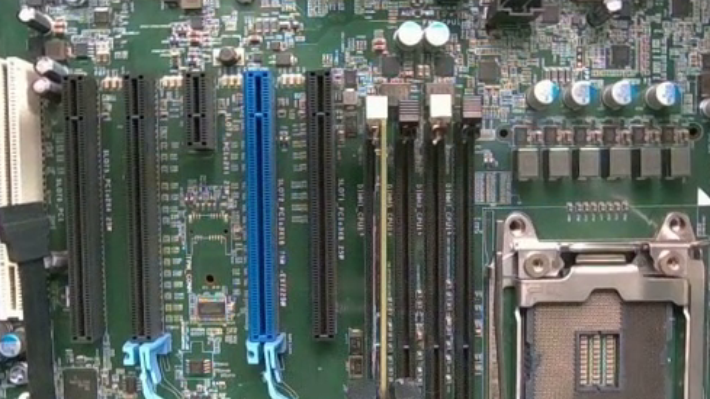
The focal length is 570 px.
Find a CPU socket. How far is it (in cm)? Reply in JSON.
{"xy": [600, 348], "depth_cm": 19.9}
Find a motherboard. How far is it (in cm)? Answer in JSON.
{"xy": [196, 243], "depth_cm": 20.0}
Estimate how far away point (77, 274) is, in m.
0.19
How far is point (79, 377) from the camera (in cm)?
20.2
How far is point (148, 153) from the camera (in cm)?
19.5
